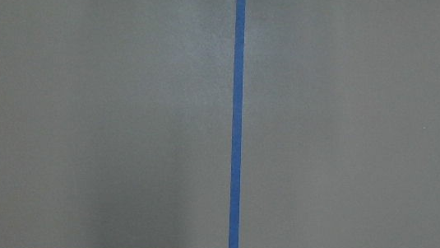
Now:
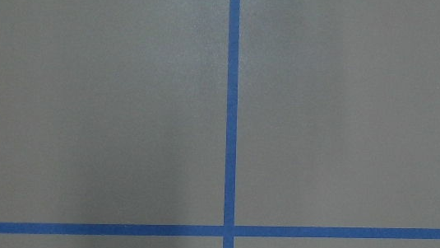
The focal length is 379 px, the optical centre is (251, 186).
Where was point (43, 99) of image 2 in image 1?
[64, 137]
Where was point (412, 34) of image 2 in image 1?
[399, 79]
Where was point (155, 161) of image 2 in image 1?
[165, 194]
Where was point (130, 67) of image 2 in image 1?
[144, 108]
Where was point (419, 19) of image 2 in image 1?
[405, 66]
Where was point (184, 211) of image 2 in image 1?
[192, 240]
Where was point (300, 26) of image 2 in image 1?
[298, 73]
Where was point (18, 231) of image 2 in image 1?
out of view
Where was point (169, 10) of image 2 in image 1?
[180, 58]
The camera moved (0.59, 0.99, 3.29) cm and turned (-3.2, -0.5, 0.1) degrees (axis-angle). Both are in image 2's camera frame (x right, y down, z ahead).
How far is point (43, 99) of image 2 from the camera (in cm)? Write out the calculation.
Same point in image 1: (64, 137)
Lens distortion: small
Without the rotation = (64, 137) rotated by (3.2, 0.5, -0.1) degrees = (66, 116)
Shift in x = 66 - 43 = 23 px
Pixels from centre = 66 - 251 = -185 px
Depth = (focal length * move right - pixels from centre * move ahead) / shift = (379 * 0.59 - (-185) * 3.29) / 23 = (223.61 - (-608.65)) / 23 = 832.26 / 23 = 36.2 cm
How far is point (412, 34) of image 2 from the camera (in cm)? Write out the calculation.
Same point in image 1: (399, 79)
Lens distortion: small
Without the rotation = (399, 79) rotated by (3.2, 0.5, -0.1) degrees = (405, 55)
Shift in y = 55 - 34 = 21 px
Pixels from centre = 55 - 186 = -131 px
Depth = (focal length * move down - pixels from centre * move ahead) / shift = (379 * 0.99 - (-131) * 3.29) / 21 = (375.21 - (-430.99)) / 21 = 806.2 / 21 = 38.4 cm
